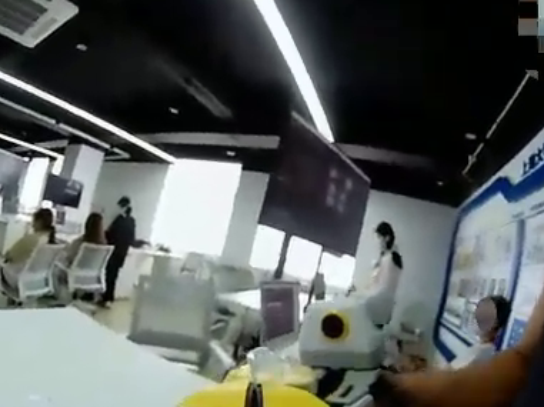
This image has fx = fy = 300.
> What is the depth value of point (63, 149)? (Unit: m) Format: JSON
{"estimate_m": 5.55}
> Compute the norm of the vector from point (359, 320) to point (324, 62). (Unit: m) Format: JSON
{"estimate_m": 2.70}
> Okay, point (359, 320) versus point (222, 56): which one's closer to the camera? Format: JSON
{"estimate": "point (359, 320)"}
